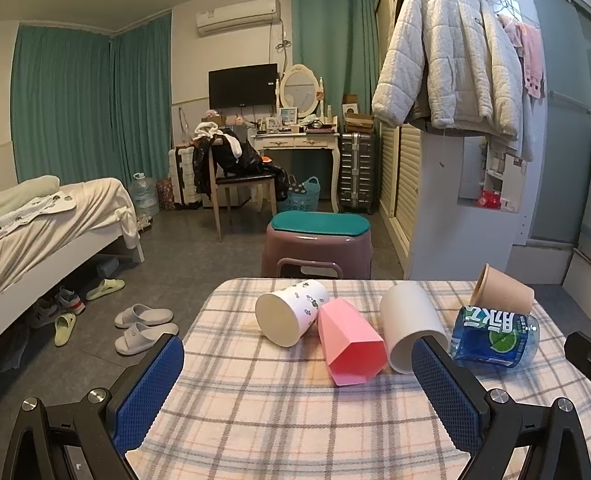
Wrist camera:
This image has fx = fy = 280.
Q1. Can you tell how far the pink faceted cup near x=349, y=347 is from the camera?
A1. 9.8 in.

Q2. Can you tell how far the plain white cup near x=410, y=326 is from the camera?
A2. 10.3 in.

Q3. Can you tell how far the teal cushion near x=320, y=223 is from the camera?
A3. 34.2 in.

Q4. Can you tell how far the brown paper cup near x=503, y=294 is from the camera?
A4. 11.5 in.

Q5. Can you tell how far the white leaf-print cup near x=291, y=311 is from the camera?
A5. 12.1 in.

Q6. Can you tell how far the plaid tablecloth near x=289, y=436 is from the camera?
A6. 8.4 in.

